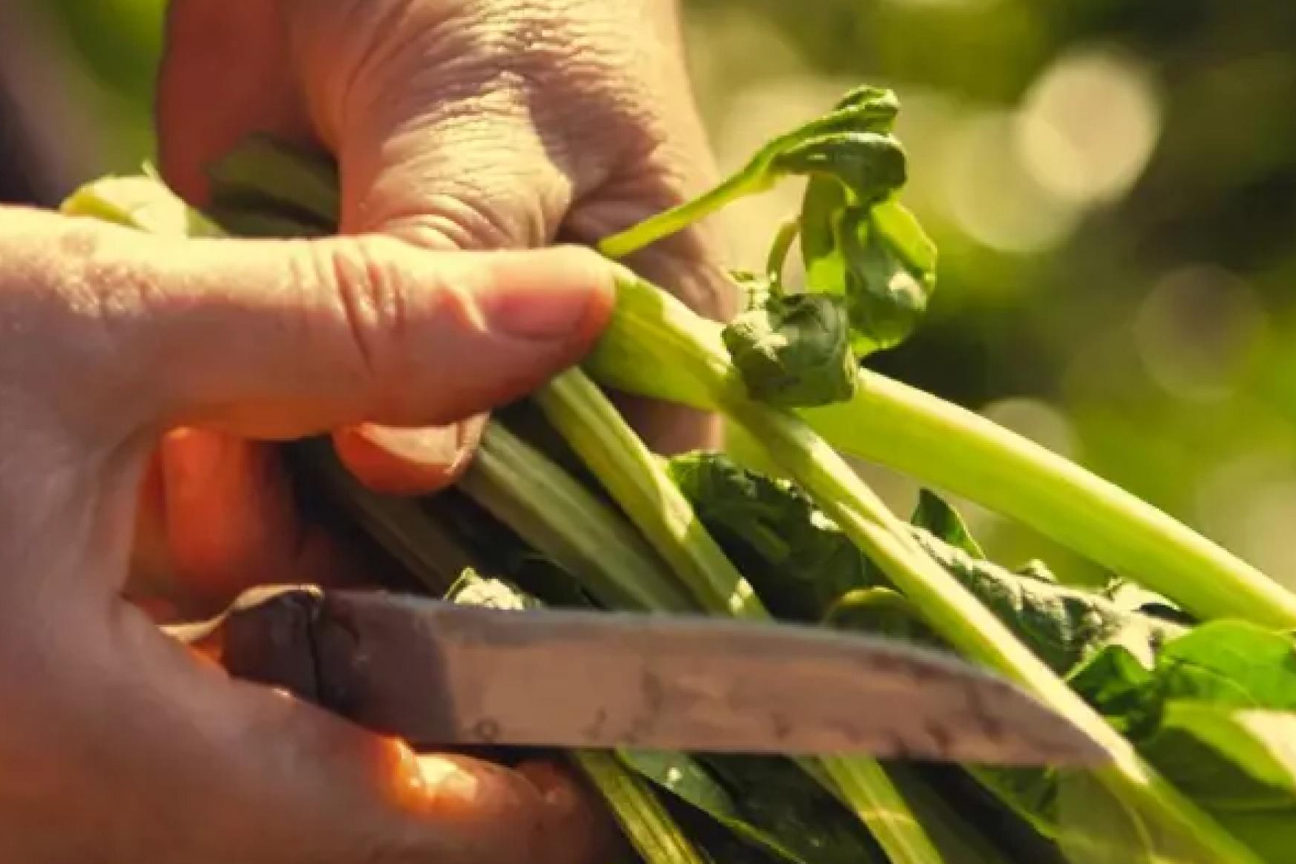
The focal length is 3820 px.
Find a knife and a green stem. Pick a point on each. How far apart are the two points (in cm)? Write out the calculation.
Knife: pixel (627, 680), depth ≈ 52.0 cm
Green stem: pixel (867, 801), depth ≈ 53.4 cm
Difference in the image plane ≈ 3.6 cm
Depth difference = 53.4 - 52.0 = 1.4 cm
Distance = sqrt(difference in the image plane^2 + depth difference^2) = sqrt(3.6^2 + 1.4^2) = 3.9 cm
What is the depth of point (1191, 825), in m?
0.502
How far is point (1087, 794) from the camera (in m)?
0.508
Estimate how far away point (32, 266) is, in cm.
54.3
